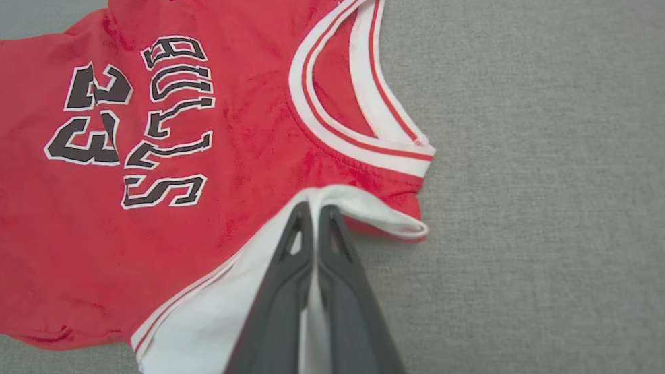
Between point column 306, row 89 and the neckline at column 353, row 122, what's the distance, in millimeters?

roughly 43 millimeters

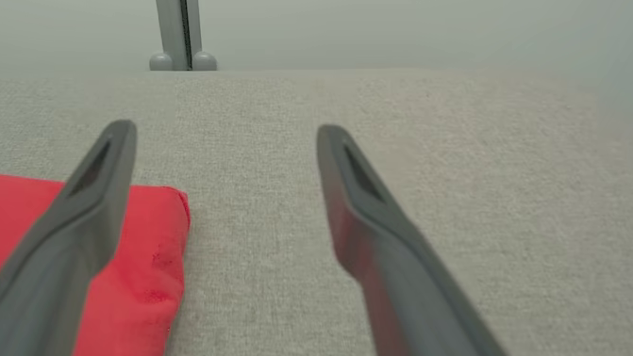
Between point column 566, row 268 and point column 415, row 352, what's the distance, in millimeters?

roughly 239 millimeters

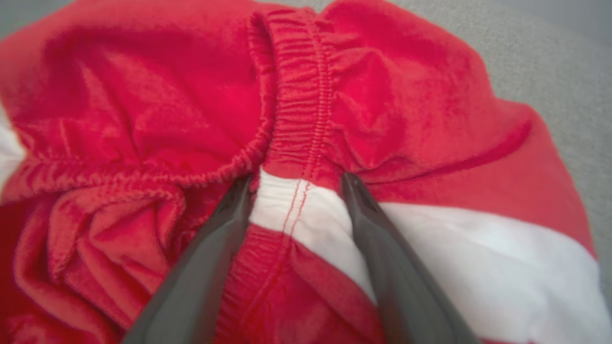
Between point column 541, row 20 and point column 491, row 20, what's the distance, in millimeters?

roughly 36 millimeters

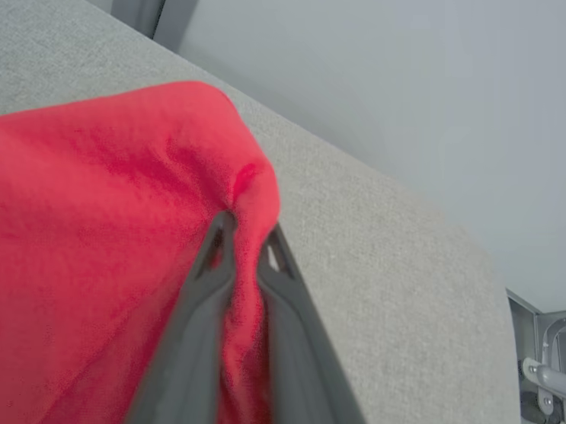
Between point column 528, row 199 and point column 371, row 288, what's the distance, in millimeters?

roughly 495 millimeters

